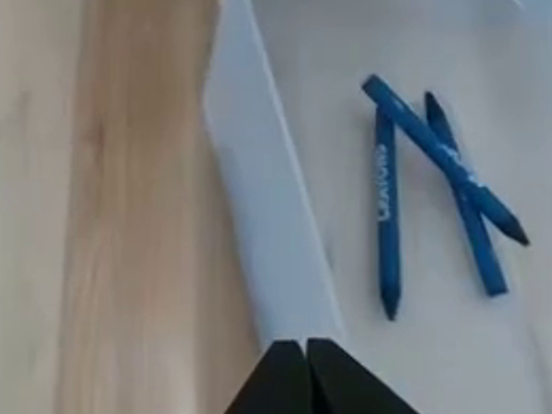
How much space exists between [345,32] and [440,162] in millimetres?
70

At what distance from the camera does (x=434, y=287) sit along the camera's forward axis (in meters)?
0.264

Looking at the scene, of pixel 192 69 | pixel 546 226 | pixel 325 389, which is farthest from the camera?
pixel 546 226

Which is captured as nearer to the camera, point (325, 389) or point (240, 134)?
point (325, 389)

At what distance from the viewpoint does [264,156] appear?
0.229 m

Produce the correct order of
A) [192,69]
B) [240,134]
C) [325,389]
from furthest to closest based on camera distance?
[192,69] → [240,134] → [325,389]

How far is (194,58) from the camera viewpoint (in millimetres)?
269

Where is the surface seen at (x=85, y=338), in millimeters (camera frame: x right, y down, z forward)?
(-60, 41, 209)

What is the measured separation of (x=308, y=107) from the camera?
0.278 metres

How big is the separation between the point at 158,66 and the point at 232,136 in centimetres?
4.4

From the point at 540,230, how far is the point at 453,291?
0.055m

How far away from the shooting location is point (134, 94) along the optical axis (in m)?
0.253

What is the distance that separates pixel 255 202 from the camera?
0.770ft

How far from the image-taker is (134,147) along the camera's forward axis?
24.4 centimetres

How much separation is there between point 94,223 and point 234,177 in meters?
0.052

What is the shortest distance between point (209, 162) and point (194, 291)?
5.0 centimetres

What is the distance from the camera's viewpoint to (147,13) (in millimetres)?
270

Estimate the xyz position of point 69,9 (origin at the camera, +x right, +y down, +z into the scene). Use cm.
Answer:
(-7.8, -7.4, 25.8)

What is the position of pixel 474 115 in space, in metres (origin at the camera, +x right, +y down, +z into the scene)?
(0.084, -0.038, 0.308)

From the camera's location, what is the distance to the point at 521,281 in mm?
280

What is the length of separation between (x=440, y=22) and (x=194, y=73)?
124mm

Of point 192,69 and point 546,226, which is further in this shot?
point 546,226
